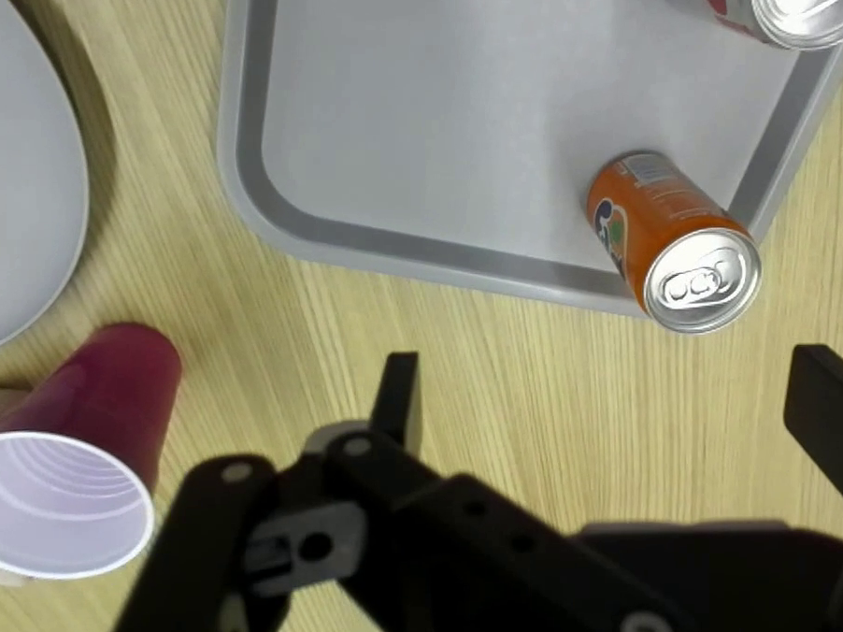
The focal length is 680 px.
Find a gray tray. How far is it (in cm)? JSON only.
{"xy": [433, 158], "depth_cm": 36.9}
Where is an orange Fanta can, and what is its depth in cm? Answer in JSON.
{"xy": [671, 227], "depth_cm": 29.9}
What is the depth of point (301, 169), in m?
0.36
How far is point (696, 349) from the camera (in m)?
0.46
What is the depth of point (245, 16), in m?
0.31
